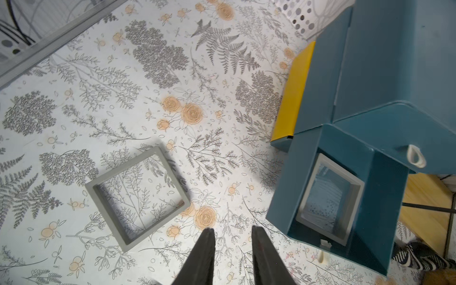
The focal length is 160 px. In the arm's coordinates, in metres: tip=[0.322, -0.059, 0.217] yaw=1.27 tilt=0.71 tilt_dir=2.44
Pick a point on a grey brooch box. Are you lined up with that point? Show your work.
Grey brooch box: pixel (127, 242)
Going straight down, the gripper lands at: (194, 193)
Offset right in the image ≈ -0.096 m
Offset up in the image ≈ -0.061 m
Image right, in the arm's axes = (cos(yaw), sin(yaw)) = (cos(1.27), sin(1.27)) = (0.296, 0.955)
Image up, in the arm's axes = (-sin(yaw), cos(yaw)) = (-0.955, 0.296)
Move = offset right × image right + offset up × image up = -0.096 × (0.296, 0.955) + (-0.061) × (-0.955, 0.296) = (0.030, -0.110) m
Target = tip + move = (0.322, -0.059) + (0.030, -0.110) = (0.352, -0.169) m
Distance to move = √(0.030² + (-0.110)²) = 0.114 m
Lined up (within 0.02 m)? 0.114 ≥ 0.02, so no
